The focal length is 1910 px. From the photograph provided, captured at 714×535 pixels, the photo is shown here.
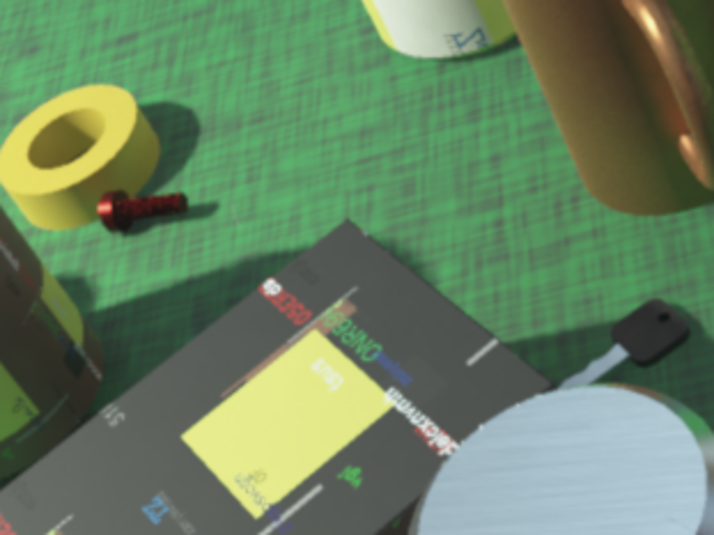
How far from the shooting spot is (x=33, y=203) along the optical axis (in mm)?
693

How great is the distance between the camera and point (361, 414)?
485 millimetres

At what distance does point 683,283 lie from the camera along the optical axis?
560 mm

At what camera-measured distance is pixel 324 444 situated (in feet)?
1.584

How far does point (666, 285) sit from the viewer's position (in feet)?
1.845
